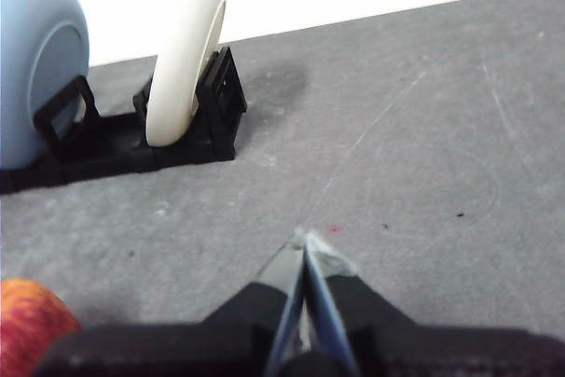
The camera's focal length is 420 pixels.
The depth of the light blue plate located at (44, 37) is 383 millimetres.
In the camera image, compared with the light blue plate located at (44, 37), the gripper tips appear lower.
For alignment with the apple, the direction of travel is left.
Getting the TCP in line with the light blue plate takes 236 millimetres to the left and 39 millimetres up.
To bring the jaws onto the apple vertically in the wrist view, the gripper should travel 78 millimetres down.
